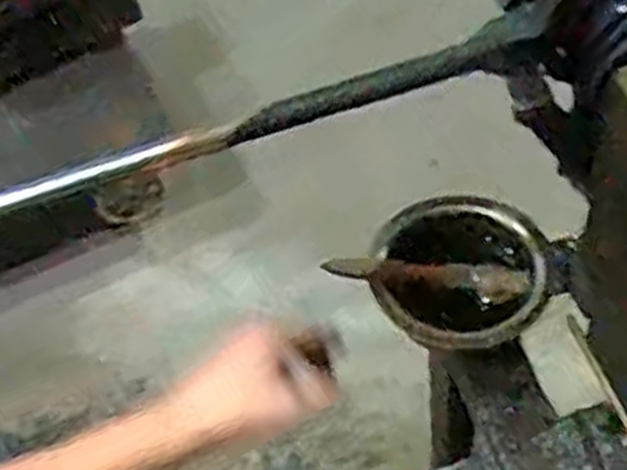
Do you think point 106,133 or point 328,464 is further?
point 328,464

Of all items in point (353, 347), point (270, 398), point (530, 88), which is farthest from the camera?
point (353, 347)

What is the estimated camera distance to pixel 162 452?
1.721 feet

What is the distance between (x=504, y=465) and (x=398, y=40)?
312 millimetres

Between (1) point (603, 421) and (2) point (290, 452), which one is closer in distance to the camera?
(1) point (603, 421)

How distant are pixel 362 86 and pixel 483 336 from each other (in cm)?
20.9

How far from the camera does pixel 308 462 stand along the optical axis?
141.5 centimetres

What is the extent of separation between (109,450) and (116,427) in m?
0.013

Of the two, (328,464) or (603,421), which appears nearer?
(603,421)

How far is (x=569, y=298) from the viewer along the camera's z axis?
0.661m

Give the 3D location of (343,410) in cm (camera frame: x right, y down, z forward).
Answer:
(4.6, 26.6, 141.4)

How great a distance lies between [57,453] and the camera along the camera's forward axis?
489 mm

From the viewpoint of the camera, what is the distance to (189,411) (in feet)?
1.770

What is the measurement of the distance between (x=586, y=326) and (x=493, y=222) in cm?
10.3

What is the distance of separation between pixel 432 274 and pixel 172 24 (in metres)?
0.290

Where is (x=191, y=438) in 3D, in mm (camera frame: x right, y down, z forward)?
(-69, 115, 530)

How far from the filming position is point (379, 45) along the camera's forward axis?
66.0cm

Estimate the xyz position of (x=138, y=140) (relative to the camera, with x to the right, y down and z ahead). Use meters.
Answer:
(-0.105, -0.057, 0.576)

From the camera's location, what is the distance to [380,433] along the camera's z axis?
4.623ft

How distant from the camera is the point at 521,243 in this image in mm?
695

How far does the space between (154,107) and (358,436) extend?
0.948m

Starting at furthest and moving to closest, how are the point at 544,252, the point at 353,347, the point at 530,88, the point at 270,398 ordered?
the point at 353,347, the point at 544,252, the point at 530,88, the point at 270,398

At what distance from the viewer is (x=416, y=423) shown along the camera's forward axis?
141.5cm
